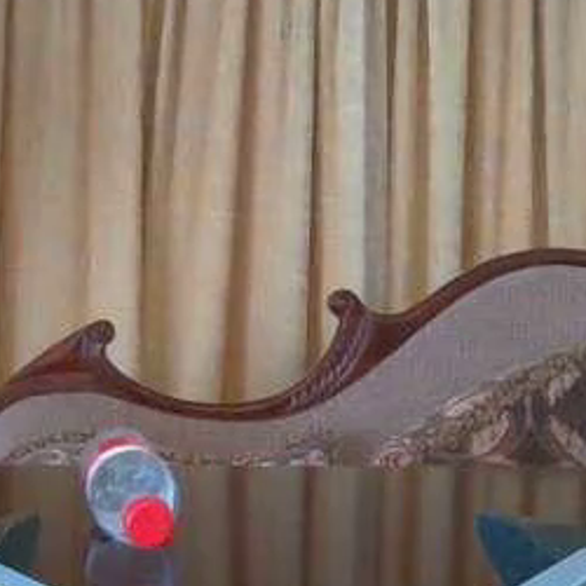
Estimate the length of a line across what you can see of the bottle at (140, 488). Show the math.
Physical span ≈ 6.6 cm
Opposite edges: (85, 488), (176, 488)
Span in pixels = 176 - 85 = 91 px
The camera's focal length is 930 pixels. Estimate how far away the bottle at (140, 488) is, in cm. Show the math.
Distance from the camera = focal length * physical span / span in pixels = 930 * 6.6 / 91 = 67.5 cm
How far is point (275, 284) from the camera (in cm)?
262.4
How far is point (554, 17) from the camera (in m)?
2.703
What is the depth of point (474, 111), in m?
2.700
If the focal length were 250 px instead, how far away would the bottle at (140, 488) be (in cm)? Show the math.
Distance from the camera = focal length * physical span / span in pixels = 250 * 6.6 / 91 = 18.1 cm
